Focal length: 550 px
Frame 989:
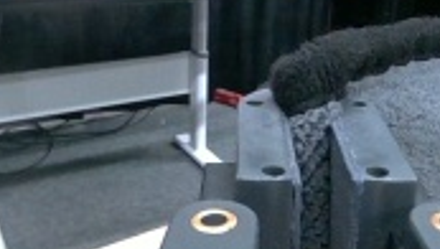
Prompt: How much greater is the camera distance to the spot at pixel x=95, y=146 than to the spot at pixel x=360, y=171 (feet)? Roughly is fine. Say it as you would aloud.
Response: six feet

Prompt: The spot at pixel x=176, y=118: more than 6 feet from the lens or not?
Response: yep

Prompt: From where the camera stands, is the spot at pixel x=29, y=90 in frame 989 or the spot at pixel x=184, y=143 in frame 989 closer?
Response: the spot at pixel x=29, y=90 in frame 989

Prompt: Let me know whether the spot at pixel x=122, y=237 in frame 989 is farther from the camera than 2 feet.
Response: yep

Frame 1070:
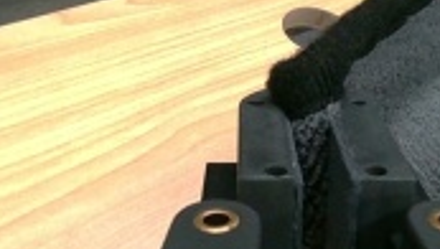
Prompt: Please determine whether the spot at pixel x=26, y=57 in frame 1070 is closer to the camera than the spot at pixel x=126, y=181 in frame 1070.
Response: nope

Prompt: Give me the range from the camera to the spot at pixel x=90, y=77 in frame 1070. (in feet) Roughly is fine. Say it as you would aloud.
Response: one foot

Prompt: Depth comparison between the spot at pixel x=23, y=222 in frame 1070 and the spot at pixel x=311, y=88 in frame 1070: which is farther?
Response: the spot at pixel x=23, y=222 in frame 1070

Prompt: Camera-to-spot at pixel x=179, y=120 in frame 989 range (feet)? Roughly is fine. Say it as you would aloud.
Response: seven feet

